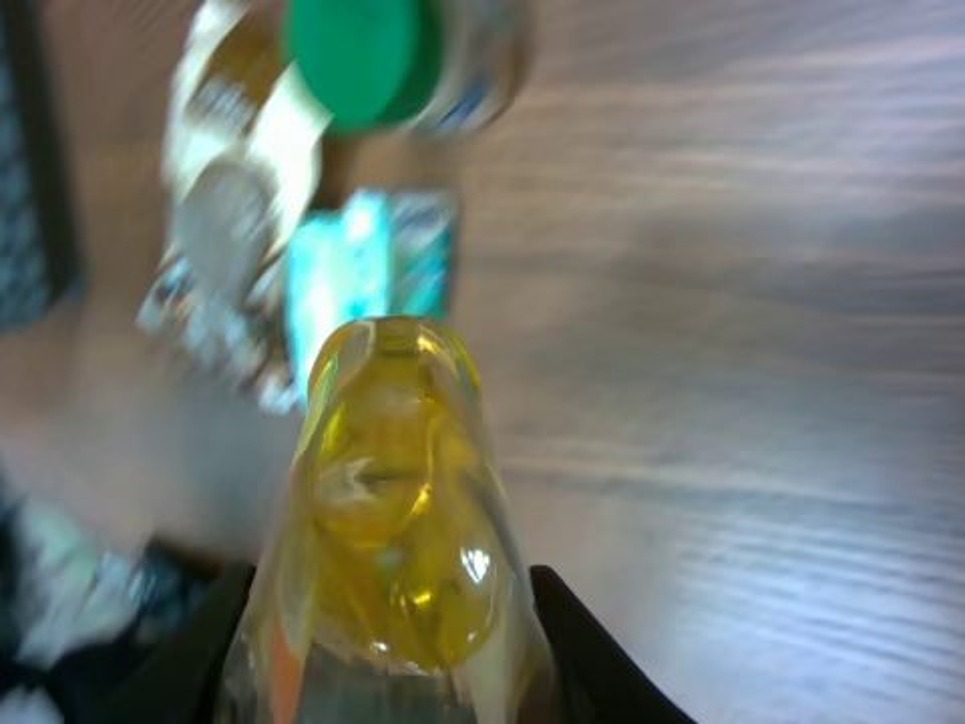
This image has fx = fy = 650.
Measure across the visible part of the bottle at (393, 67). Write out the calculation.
Physical span ≈ 9.4 cm
Edge pixels: (300, 67), (519, 67)
Span in pixels = 519 − 300 = 219 px
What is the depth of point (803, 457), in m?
0.260
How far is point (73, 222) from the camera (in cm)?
57.7
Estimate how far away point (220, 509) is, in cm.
55.3
